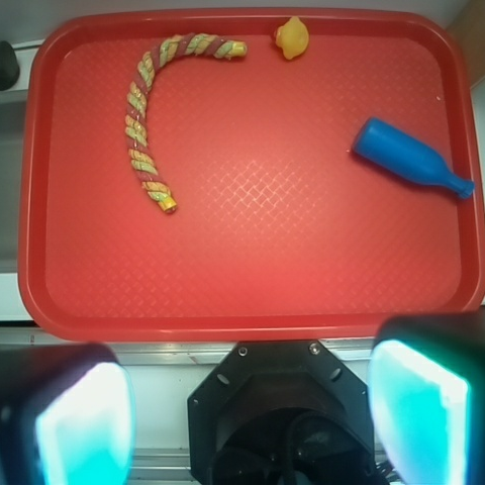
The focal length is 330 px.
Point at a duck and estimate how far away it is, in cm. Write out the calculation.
Location: (291, 37)
Edges: (283, 25), (303, 52)
Apparent size = sqrt((303 - 283)**2 + (52 - 25)**2) = 34 px
True size ~ 2.9 cm
Depth = focal length * true size / apparent size = 330 * 2.9 / 34 = 28.1 cm
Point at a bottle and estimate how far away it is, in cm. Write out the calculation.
Location: (410, 158)
Edges: (406, 180), (425, 144)
Apparent size = sqrt((425 - 406)**2 + (180 - 144)**2) = 41 px
True size ~ 3.4 cm
Depth = focal length * true size / apparent size = 330 * 3.4 / 41 = 27.4 cm
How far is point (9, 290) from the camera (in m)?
0.286
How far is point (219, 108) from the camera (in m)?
0.305
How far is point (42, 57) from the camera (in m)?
0.293
